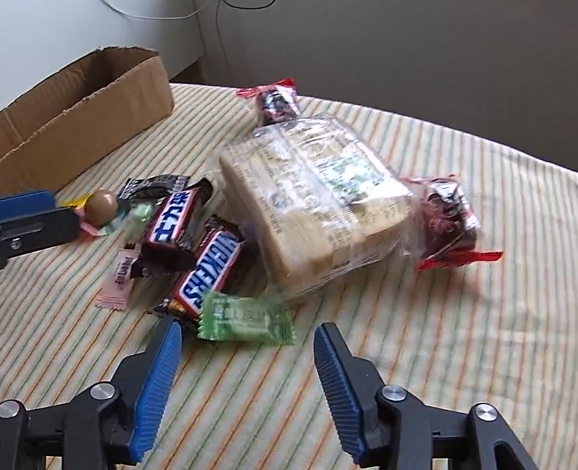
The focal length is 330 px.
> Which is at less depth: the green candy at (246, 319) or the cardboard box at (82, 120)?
green candy
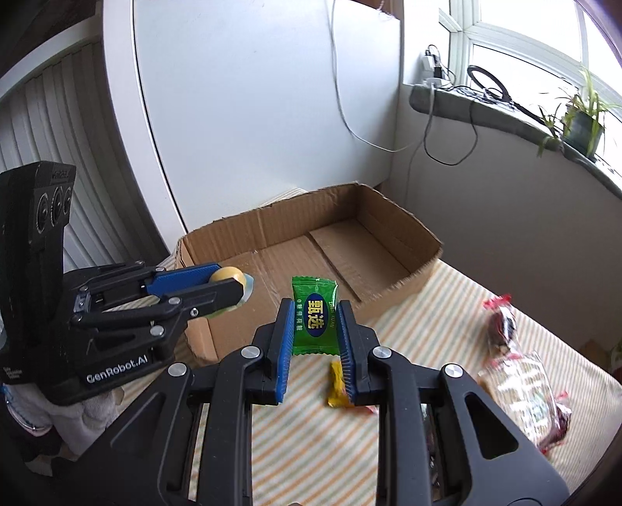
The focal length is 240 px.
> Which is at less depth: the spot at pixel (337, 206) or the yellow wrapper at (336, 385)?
yellow wrapper at (336, 385)
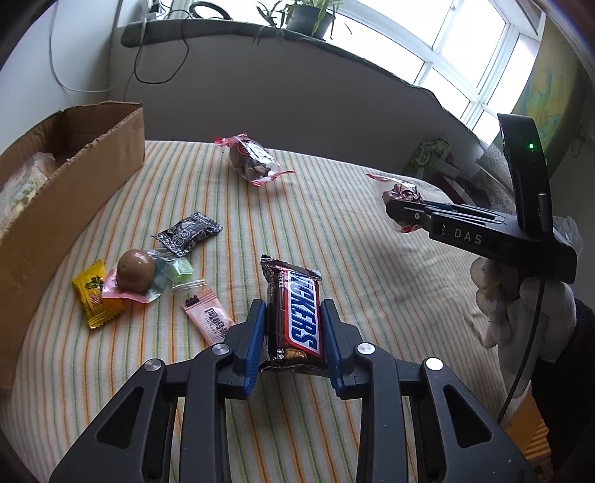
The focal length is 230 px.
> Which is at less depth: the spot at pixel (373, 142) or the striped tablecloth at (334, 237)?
striped tablecloth at (334, 237)
